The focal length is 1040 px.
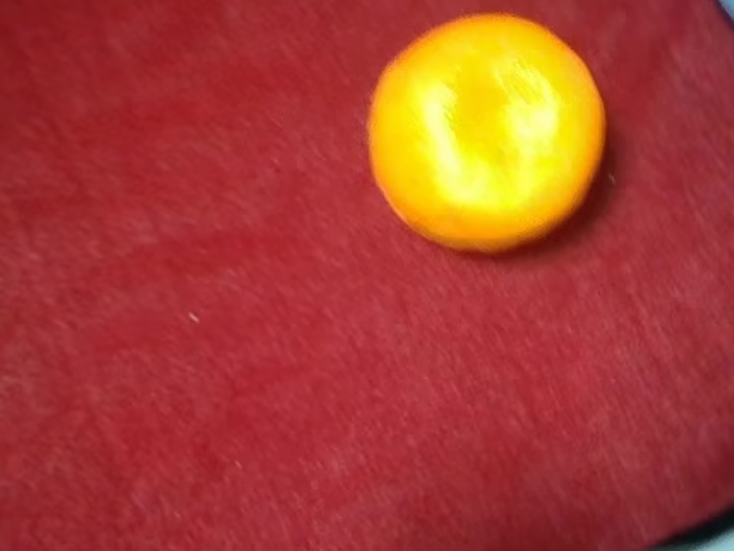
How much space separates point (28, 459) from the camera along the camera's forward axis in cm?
33.8

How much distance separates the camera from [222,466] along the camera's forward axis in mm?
344

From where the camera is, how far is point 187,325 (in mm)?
348

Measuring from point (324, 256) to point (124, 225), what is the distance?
0.068 metres

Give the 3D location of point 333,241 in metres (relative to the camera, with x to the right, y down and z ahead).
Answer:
(-0.011, -0.012, 0.356)

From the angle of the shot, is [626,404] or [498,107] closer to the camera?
[498,107]

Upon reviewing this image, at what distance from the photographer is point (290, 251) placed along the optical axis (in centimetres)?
35.4

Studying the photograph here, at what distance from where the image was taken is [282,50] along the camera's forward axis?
362 millimetres

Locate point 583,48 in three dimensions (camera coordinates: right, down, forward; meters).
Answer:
(0.077, -0.080, 0.373)

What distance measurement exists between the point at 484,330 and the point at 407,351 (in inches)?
1.09

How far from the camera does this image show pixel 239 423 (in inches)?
13.62

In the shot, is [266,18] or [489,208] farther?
[266,18]

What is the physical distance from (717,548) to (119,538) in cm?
31.3

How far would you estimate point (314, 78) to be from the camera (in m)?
0.362

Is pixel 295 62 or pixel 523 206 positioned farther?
pixel 295 62

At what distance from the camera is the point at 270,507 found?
344 millimetres

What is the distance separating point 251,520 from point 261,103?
141mm
